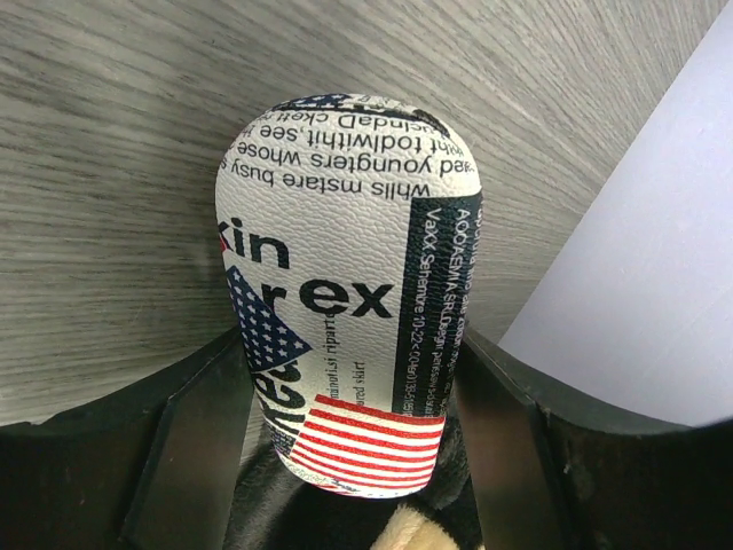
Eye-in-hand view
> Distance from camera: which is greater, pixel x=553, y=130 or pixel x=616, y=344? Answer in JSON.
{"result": "pixel x=616, y=344"}
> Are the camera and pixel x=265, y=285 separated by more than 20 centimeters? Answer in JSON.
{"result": false}
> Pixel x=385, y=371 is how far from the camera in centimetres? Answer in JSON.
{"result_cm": 11.7}
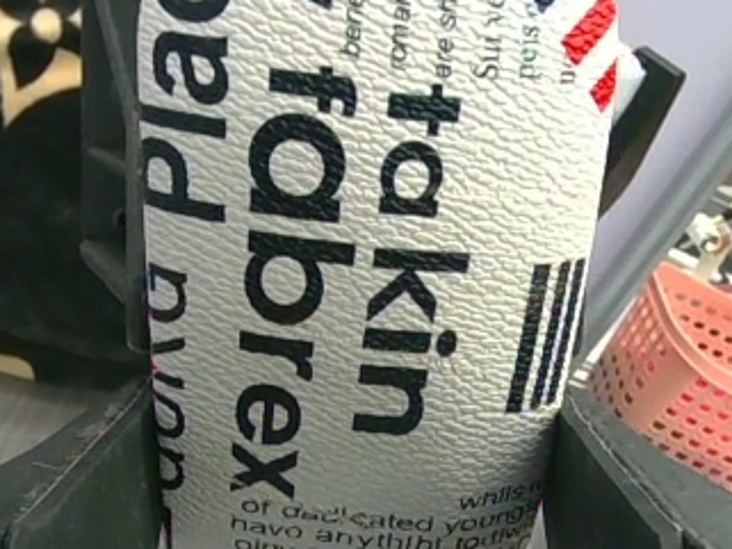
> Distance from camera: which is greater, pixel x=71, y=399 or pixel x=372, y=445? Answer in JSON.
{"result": "pixel x=71, y=399"}
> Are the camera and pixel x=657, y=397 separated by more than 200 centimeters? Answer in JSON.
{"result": false}
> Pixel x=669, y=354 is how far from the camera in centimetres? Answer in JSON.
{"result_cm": 91.8}
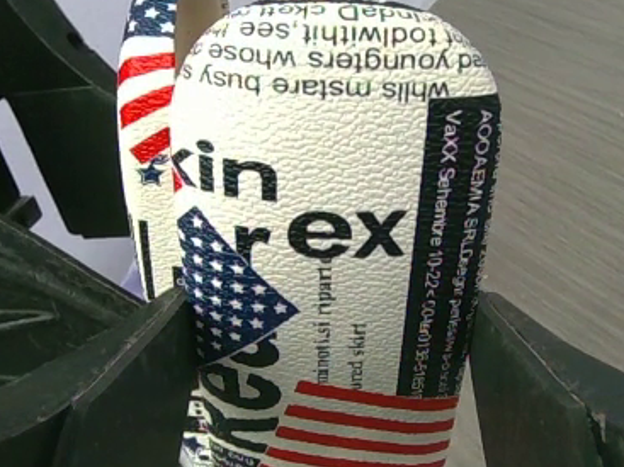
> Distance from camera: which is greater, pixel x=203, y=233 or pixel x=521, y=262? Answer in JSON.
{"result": "pixel x=521, y=262"}
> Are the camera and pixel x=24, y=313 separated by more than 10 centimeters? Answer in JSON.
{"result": true}
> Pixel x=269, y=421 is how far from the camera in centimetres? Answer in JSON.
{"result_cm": 14.3}
